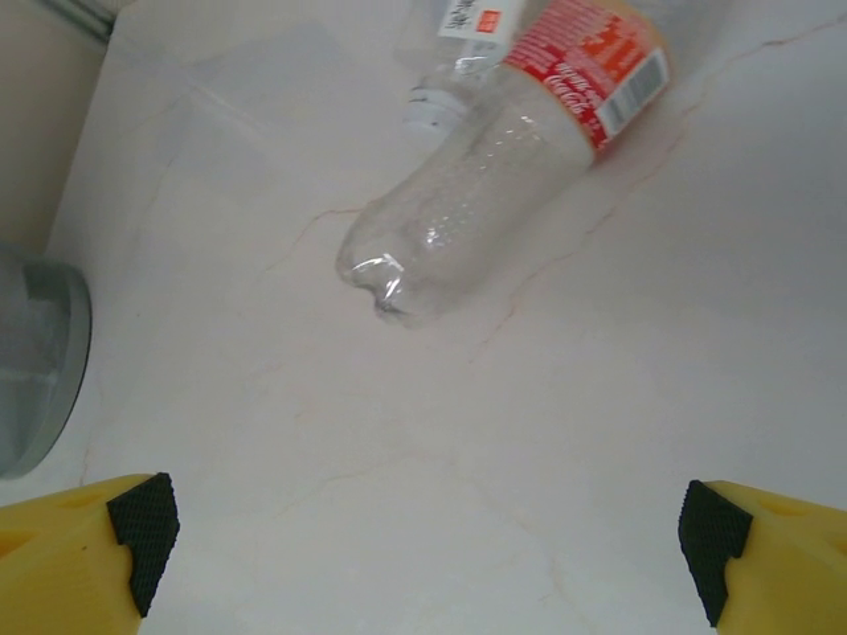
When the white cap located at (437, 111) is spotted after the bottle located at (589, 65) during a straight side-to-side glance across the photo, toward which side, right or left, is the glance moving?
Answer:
left
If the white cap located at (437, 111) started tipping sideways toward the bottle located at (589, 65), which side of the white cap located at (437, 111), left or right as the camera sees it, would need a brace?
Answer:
right
